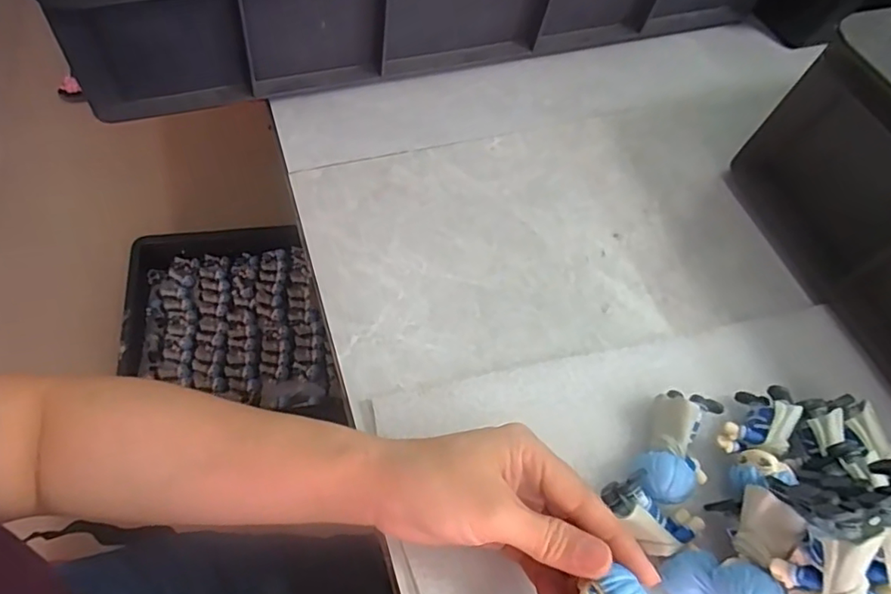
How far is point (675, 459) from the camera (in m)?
0.291
